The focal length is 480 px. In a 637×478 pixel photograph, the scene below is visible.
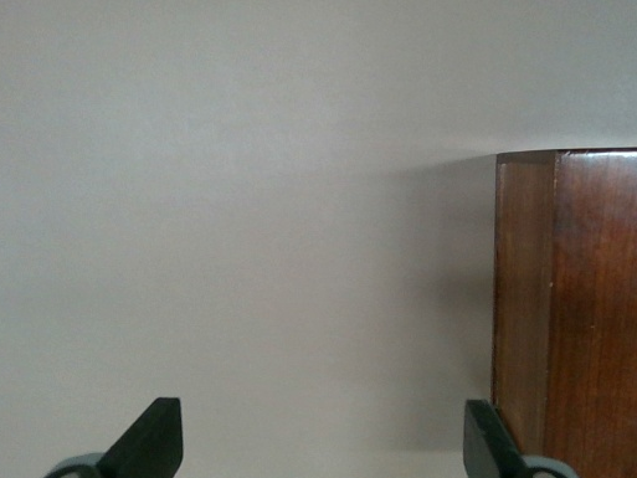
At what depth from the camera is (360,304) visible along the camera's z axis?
637mm

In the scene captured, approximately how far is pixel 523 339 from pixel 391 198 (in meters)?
0.235

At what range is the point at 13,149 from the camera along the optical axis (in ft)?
2.191

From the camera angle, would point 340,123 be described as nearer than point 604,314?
No

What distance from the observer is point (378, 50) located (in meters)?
0.587

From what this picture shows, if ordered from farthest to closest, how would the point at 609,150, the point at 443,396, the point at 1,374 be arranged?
1. the point at 1,374
2. the point at 443,396
3. the point at 609,150

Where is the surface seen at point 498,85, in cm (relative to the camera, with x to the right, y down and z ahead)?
(22.0, -18.8, 57.3)

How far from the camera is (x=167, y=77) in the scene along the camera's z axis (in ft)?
2.054

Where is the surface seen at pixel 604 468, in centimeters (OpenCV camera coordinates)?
(25.8, 20.8, 41.3)

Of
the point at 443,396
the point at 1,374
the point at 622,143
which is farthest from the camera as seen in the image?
the point at 1,374

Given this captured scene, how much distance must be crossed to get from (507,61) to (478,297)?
0.971ft

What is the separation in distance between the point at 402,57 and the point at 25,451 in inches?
30.46

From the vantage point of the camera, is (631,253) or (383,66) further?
(383,66)

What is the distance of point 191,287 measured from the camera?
66.4cm

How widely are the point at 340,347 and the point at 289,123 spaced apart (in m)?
0.301

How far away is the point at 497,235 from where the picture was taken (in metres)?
0.588

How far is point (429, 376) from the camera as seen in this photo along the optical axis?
0.639 m

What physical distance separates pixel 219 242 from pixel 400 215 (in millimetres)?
242

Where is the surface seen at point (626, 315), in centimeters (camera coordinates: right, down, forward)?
(26.3, 6.6, 39.0)

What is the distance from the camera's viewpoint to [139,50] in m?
0.625

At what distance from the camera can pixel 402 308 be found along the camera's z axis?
0.630 m

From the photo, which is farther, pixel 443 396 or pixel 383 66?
pixel 443 396

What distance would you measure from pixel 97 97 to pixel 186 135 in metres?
0.127
